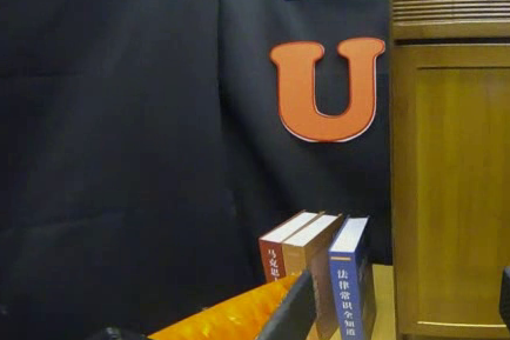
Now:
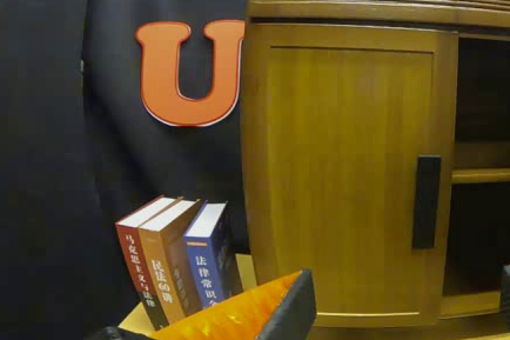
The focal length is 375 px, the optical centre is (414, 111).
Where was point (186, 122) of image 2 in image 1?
[324, 138]
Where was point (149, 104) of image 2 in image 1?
[287, 121]
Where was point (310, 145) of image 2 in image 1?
[460, 163]
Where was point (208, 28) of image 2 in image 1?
[342, 47]
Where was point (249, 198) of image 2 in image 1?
[396, 215]
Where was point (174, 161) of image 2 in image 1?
[315, 177]
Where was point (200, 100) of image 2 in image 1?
[337, 116]
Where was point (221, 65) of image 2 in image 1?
[357, 82]
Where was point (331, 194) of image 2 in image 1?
[479, 211]
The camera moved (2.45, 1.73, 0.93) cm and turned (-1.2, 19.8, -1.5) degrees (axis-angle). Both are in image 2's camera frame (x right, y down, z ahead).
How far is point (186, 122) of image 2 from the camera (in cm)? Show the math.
Same point in image 1: (324, 138)
Lens distortion: too large to triangulate
Depth ≈ 84.2 cm
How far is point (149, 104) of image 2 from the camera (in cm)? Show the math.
Same point in image 1: (287, 121)
Lens distortion: too large to triangulate
Depth ≈ 80.6 cm
